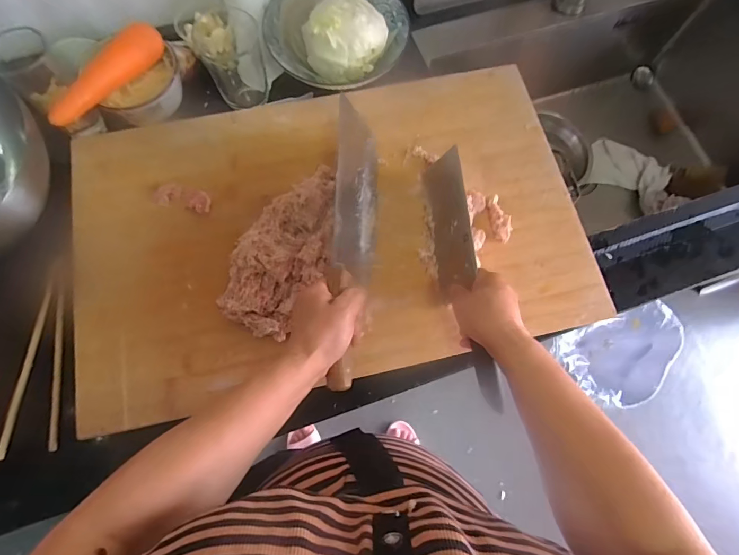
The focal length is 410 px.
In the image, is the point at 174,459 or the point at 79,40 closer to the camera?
the point at 174,459

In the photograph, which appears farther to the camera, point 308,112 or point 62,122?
point 308,112

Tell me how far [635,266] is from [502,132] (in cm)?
25.6

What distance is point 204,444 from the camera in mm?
297

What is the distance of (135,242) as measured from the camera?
1.702ft

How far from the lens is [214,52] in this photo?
22.40 inches

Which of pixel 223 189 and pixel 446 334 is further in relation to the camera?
pixel 223 189

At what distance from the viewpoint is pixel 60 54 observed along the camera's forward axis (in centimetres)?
57.7

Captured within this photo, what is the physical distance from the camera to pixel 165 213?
533 mm

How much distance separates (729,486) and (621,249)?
97.3 centimetres

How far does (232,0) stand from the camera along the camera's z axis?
0.526 metres

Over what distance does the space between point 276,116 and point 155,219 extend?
0.215 metres

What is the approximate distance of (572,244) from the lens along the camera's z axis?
0.535 m

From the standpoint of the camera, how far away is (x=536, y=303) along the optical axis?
51.8 centimetres

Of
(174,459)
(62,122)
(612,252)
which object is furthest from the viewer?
(612,252)

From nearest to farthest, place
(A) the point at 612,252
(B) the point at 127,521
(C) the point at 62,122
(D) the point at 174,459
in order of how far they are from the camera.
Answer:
(B) the point at 127,521, (D) the point at 174,459, (C) the point at 62,122, (A) the point at 612,252

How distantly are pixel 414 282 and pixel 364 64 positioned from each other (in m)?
0.298

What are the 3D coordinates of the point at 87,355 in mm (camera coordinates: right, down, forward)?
(-329, 91, 480)

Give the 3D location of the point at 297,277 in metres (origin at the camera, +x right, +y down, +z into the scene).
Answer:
(-0.086, 0.000, 0.493)

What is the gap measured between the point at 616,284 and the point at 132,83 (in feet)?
2.252

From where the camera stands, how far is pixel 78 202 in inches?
20.78

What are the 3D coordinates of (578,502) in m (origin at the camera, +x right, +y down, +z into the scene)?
(0.147, 0.158, 0.290)

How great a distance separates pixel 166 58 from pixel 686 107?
1145 millimetres
